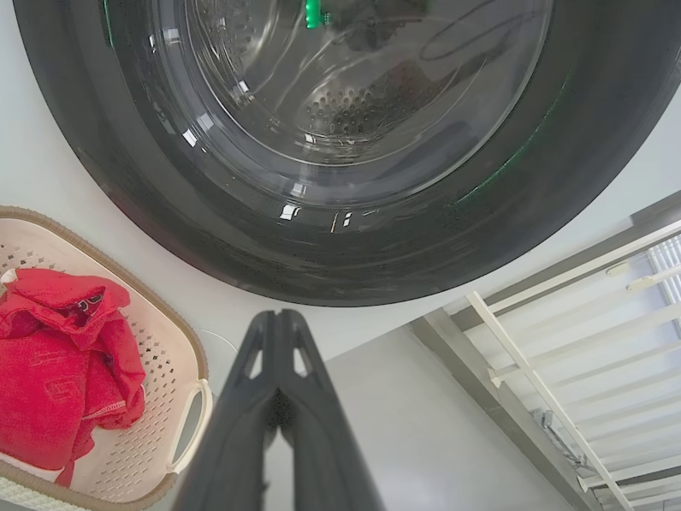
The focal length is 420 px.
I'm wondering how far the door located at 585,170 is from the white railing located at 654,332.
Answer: Around 1769 mm, point to point.
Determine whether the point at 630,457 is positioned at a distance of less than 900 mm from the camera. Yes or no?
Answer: no
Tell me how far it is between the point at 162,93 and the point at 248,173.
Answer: approx 117 mm
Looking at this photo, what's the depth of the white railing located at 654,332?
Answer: It's roughly 1769 mm from the lens.
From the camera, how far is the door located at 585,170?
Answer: Roughly 383 mm from the viewpoint.
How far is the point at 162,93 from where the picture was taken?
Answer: Around 399 mm.
